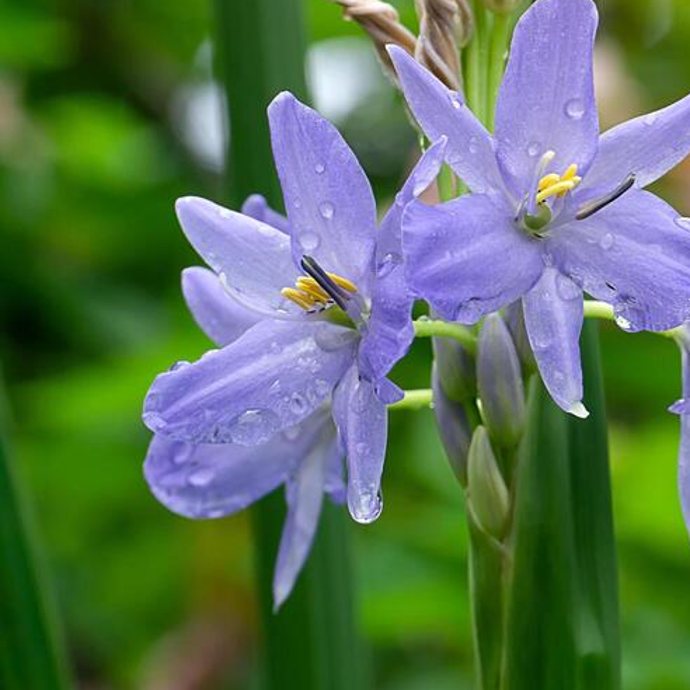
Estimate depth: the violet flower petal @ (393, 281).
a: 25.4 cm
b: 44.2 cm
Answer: a
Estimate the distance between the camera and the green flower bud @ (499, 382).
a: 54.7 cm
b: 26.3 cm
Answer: b
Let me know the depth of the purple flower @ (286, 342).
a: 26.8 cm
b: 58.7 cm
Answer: a
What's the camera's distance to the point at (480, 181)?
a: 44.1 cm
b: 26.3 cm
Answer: b
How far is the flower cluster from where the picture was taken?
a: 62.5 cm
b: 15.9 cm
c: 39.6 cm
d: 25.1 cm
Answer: d
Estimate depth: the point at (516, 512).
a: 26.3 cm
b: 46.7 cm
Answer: a
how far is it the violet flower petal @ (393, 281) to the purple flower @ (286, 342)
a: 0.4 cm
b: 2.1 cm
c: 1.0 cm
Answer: b
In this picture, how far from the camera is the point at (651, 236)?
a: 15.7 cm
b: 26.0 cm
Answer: b
